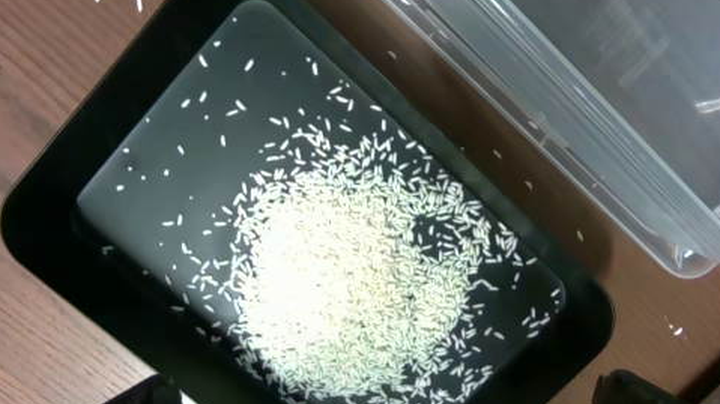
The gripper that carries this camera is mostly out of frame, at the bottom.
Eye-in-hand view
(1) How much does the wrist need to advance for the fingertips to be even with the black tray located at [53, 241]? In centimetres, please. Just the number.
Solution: 15.6
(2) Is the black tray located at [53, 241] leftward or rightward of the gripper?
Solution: left
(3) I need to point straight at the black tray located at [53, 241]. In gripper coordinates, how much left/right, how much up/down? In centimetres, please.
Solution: left 17.6; down 4.8
